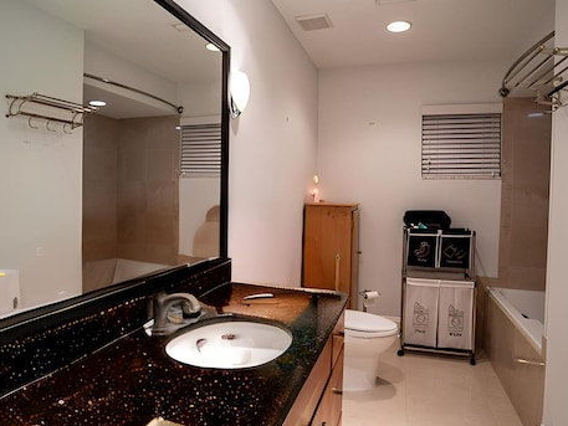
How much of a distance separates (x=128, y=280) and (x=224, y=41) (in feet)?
3.93

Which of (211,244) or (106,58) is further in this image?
(211,244)

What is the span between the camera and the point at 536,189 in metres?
3.56

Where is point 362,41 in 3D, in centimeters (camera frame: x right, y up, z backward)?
(62, 137, -325)

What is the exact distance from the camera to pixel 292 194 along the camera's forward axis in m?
3.24

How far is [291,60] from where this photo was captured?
3060mm

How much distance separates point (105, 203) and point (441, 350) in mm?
3083

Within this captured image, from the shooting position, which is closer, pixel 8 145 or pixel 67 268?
pixel 8 145

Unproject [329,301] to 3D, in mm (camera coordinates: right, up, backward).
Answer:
(186, -359, -1687)

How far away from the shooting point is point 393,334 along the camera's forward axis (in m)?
2.81

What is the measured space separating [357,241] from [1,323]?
3.30m

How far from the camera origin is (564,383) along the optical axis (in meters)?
1.91

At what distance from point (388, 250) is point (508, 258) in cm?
102

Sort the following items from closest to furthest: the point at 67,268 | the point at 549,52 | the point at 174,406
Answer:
the point at 174,406
the point at 67,268
the point at 549,52

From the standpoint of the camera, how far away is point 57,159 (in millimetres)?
1060

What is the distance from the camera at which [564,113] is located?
1.97 metres

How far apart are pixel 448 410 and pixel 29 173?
267 centimetres

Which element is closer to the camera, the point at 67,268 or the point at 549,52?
the point at 67,268

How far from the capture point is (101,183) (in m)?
1.21

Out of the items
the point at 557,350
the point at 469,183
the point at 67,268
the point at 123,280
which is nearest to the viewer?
the point at 67,268

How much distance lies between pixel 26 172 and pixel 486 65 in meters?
3.81

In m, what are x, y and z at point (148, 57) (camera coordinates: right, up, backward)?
(-0.48, 0.55, -1.43)

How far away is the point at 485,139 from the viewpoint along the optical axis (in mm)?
3679
